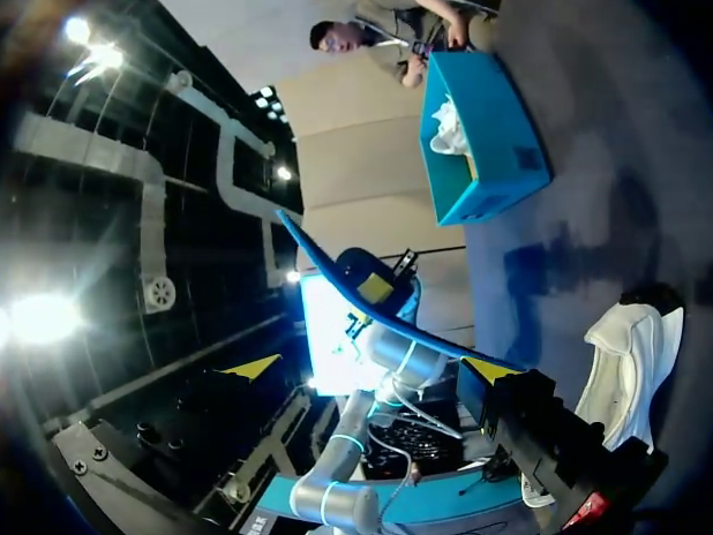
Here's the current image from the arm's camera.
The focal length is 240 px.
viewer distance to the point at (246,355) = 426.8 cm
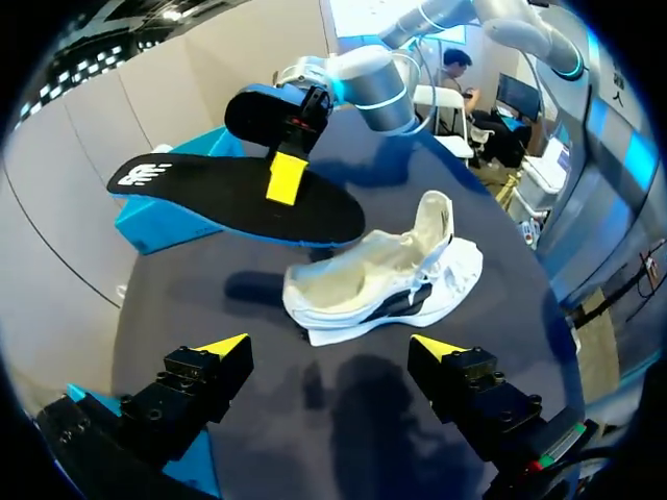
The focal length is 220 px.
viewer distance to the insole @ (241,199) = 14.8 cm
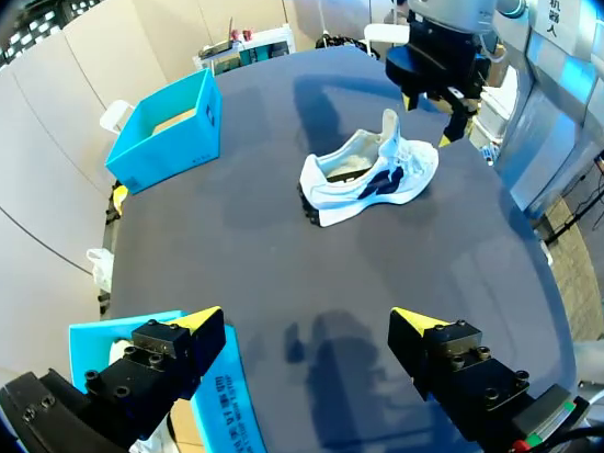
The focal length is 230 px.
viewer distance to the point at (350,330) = 31.5 cm
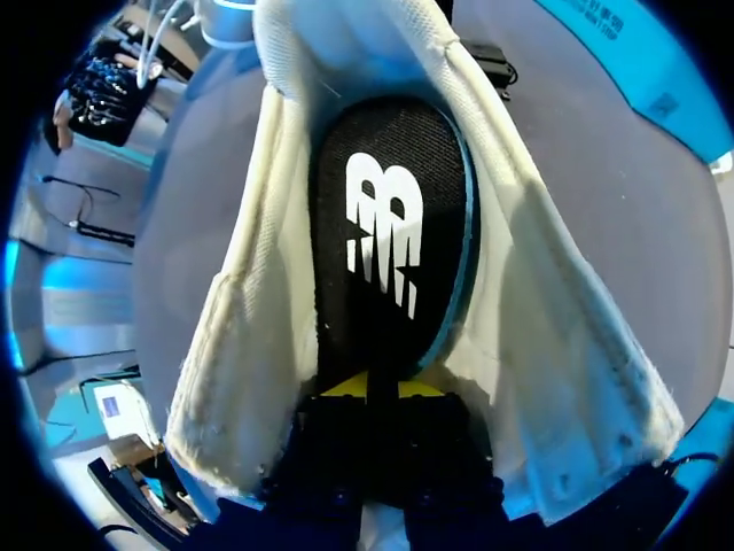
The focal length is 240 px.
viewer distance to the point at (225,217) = 15.9 cm
